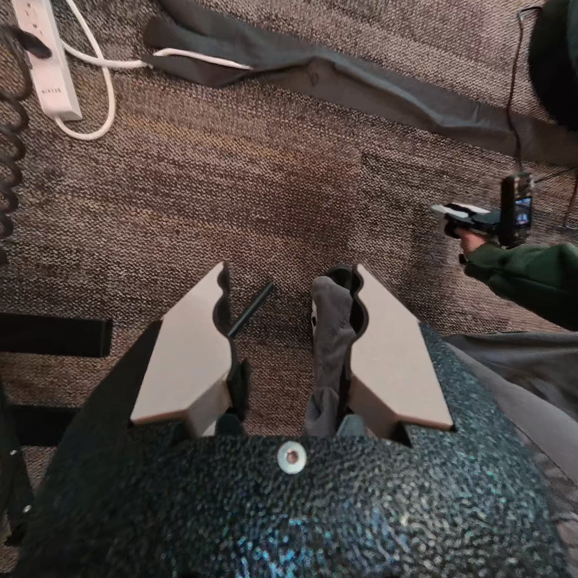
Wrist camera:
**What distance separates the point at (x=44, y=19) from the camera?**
41.6 cm

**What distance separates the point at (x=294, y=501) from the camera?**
4.4 cm

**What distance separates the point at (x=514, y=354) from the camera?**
27.2 cm

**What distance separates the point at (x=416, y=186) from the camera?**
60.0 cm

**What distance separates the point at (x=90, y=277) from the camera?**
49.4 cm

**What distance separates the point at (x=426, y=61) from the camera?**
57.7 cm

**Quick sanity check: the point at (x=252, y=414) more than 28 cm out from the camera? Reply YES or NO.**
YES

